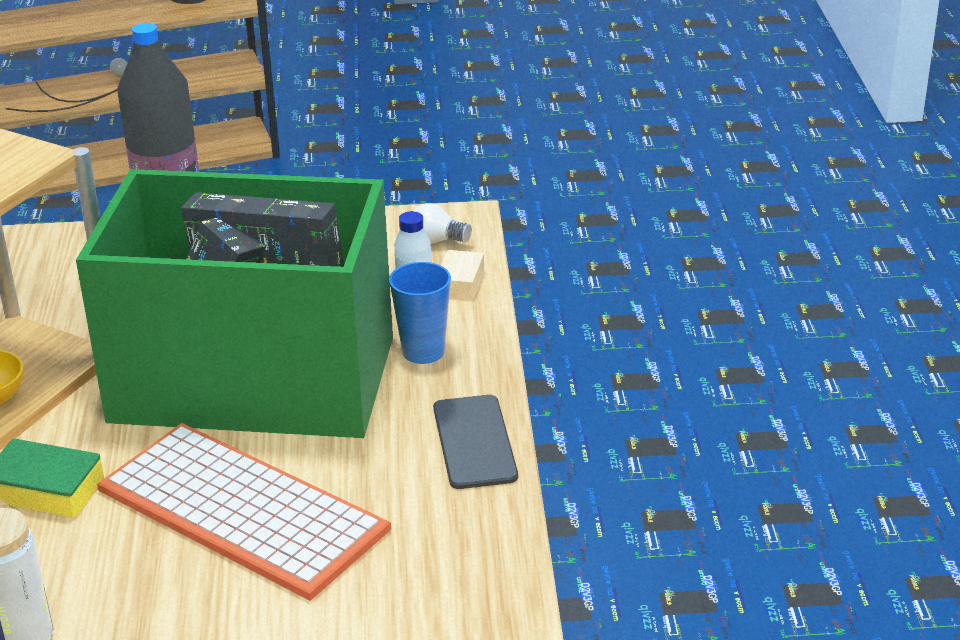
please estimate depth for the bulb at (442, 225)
Approximately 2.2 meters.

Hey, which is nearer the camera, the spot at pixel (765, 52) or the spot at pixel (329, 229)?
The spot at pixel (329, 229).

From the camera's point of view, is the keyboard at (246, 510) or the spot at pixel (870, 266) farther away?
The spot at pixel (870, 266).

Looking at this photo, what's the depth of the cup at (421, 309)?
Approximately 2.0 meters.

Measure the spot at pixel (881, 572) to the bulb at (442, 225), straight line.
Approximately 0.9 meters.

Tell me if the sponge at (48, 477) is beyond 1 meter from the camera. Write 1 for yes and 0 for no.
1

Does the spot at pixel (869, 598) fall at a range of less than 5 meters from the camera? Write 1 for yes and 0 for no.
1

